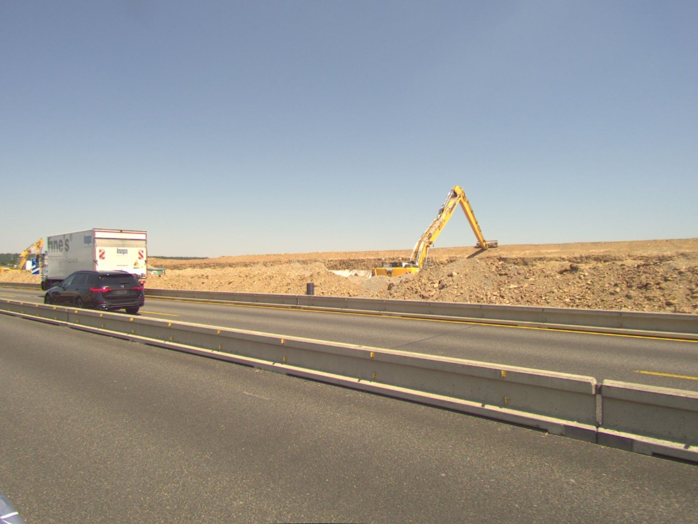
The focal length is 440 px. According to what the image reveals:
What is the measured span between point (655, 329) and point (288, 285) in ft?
57.9

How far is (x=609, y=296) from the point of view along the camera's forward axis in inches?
579

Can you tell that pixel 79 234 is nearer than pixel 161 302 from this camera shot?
No

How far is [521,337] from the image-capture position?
921cm

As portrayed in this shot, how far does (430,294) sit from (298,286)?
323 inches

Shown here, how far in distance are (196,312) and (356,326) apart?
7005 mm

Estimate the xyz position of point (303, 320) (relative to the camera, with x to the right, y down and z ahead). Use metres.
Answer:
(-1.31, 1.63, 12.37)

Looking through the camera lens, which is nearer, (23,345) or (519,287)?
(23,345)

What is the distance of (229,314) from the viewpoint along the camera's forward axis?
14.3 m

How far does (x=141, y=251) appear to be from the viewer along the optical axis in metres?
20.0

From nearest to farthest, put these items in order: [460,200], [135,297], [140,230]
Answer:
[135,297] < [140,230] < [460,200]

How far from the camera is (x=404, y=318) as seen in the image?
509 inches

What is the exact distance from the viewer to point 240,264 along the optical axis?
205 feet

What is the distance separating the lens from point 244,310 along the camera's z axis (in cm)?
1573

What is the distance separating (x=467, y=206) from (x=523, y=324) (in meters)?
28.8

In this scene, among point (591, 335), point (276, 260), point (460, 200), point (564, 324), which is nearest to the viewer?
point (591, 335)

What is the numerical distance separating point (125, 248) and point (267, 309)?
8.21 m

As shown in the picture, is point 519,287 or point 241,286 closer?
point 519,287

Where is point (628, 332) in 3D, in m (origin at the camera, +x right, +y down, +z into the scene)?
(5.90, 1.46, 9.68)

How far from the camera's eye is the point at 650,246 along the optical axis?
3433cm

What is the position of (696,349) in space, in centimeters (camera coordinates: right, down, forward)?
(600, 147, 799)

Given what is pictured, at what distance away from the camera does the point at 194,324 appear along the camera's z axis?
11.6 meters

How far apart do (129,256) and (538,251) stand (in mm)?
32685
